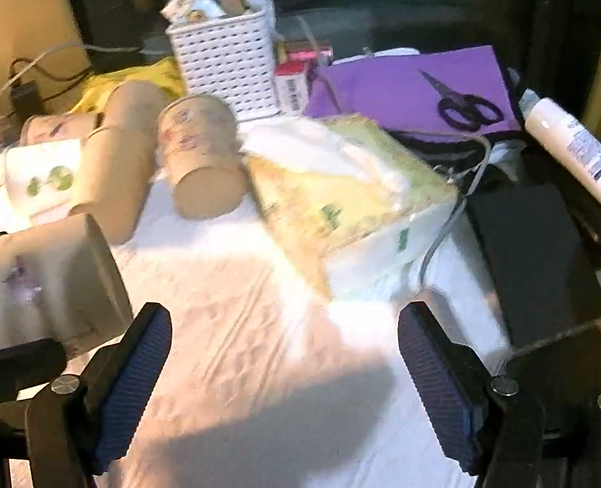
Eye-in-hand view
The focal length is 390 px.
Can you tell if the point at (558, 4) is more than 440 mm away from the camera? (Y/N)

Y

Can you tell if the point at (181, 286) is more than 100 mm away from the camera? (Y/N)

Y

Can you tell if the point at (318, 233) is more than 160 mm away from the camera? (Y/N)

Y

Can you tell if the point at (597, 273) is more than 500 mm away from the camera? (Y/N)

N

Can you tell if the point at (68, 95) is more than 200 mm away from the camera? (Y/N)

Y

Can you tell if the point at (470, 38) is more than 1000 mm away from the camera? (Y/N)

N

